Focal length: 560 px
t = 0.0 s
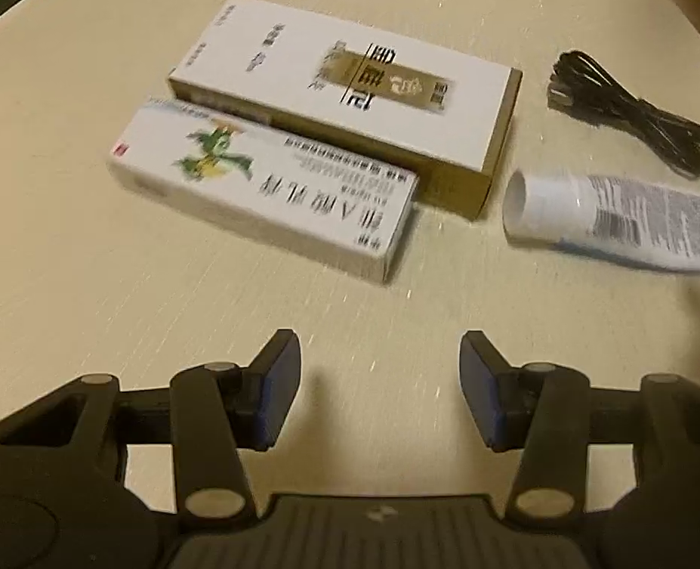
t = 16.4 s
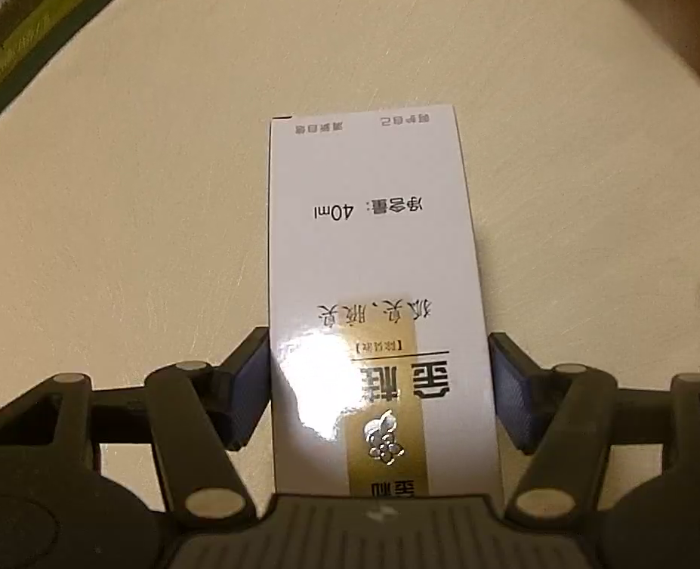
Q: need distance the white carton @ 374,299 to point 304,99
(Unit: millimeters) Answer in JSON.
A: {"estimate_mm": 201}
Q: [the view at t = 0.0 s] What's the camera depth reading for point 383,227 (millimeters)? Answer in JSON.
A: {"estimate_mm": 207}
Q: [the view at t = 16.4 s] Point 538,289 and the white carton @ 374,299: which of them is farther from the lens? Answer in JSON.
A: {"estimate": "point 538,289"}
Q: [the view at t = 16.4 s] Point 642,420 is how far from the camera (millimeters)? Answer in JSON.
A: {"estimate_mm": 91}
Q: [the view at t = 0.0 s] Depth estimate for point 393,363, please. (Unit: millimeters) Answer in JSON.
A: {"estimate_mm": 216}
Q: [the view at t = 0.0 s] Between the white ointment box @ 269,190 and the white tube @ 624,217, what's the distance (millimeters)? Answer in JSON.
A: {"estimate_mm": 147}
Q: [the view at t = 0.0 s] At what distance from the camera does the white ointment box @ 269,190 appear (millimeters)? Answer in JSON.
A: {"estimate_mm": 213}
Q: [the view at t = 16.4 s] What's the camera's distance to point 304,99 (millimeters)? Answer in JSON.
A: {"estimate_mm": 312}
